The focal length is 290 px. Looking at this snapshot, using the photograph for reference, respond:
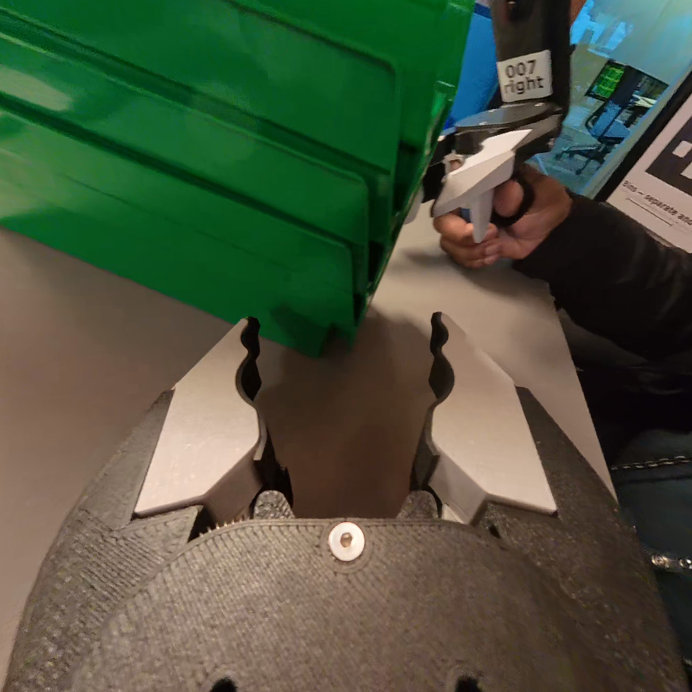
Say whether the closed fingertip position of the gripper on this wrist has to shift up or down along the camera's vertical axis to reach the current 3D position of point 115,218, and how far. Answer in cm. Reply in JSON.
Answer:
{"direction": "up", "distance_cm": 5.1}

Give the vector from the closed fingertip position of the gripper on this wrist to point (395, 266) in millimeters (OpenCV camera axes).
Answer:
(47, -61, 129)

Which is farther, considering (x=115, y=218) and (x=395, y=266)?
(x=395, y=266)

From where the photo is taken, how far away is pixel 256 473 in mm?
70

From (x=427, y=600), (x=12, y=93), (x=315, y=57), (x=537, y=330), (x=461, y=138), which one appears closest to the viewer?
(x=427, y=600)

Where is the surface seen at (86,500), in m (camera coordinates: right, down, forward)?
(-0.054, 0.032, 0.061)

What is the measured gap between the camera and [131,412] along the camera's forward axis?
15.8 centimetres

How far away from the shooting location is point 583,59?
12.055ft

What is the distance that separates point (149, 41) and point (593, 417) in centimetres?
39.1

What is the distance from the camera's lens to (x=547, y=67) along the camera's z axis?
209 millimetres

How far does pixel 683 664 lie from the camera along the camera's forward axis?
0.547 feet

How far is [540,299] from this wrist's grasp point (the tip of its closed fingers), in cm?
25.2

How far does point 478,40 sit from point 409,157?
776 millimetres

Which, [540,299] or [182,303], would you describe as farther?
[540,299]

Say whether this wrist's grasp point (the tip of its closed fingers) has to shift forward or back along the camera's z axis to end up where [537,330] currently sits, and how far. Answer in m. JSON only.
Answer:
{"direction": "forward", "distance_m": 0.118}

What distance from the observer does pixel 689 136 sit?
0.489 m

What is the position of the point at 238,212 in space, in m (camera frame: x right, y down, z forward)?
(-0.044, -0.055, 0.120)

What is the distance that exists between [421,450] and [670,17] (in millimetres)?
5208

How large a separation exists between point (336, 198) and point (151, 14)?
0.223 feet

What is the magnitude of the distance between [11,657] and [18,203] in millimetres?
223

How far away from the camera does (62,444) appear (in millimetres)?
143

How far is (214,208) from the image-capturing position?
4.85 inches

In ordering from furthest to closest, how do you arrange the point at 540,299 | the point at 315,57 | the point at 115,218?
1. the point at 540,299
2. the point at 115,218
3. the point at 315,57

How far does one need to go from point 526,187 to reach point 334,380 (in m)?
0.196

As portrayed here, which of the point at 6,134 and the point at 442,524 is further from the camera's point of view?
the point at 6,134

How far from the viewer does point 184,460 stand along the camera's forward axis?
6.8 centimetres

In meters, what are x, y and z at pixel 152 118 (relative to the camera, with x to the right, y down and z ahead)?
(-0.069, -0.081, 0.103)
